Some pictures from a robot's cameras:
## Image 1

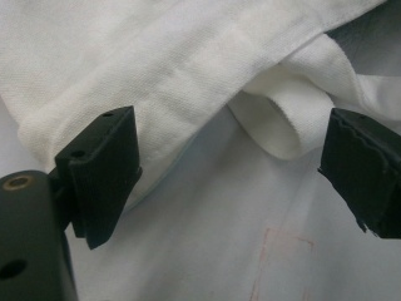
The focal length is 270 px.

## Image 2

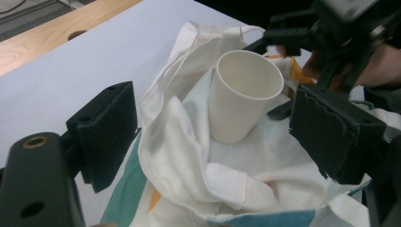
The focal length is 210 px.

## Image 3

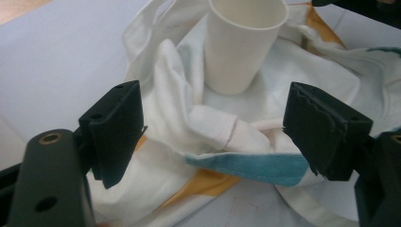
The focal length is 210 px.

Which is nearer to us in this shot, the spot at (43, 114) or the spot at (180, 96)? The spot at (180, 96)
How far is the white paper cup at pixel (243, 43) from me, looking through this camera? About 18.4 cm
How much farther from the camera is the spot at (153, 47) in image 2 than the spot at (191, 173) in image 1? 22.4 cm
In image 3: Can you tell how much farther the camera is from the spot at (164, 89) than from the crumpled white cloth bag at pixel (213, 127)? About 2.8 cm
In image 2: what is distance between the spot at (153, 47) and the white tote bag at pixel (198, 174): About 26.7 cm
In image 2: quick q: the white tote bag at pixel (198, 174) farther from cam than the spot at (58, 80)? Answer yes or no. No
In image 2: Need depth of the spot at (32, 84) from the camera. About 28.8 cm
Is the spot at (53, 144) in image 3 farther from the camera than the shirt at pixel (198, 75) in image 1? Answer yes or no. No
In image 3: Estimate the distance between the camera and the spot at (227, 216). About 18.9 cm
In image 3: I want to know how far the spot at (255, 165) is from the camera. About 15.3 cm
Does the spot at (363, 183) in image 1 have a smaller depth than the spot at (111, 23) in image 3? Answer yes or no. Yes
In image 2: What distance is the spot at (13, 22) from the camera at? About 127.5 cm
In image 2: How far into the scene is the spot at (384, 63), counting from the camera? About 21.5 cm
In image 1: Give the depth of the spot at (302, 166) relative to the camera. About 14.8 cm
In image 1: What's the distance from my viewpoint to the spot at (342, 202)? About 13.9 cm
